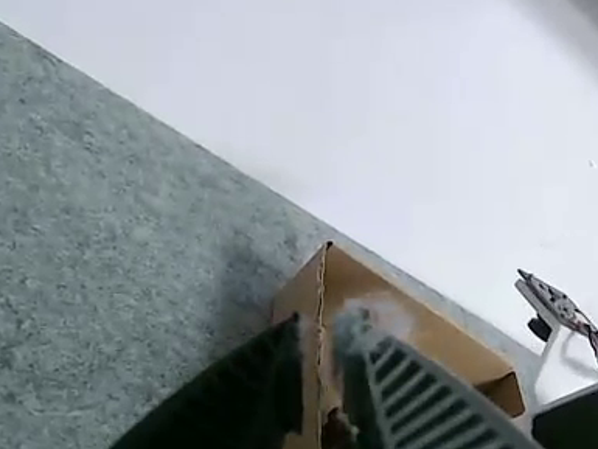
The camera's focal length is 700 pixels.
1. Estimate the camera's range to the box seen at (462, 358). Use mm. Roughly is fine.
430
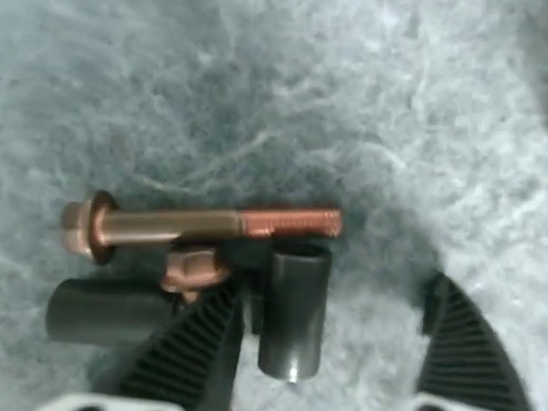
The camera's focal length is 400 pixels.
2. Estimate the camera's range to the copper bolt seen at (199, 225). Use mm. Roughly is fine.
111
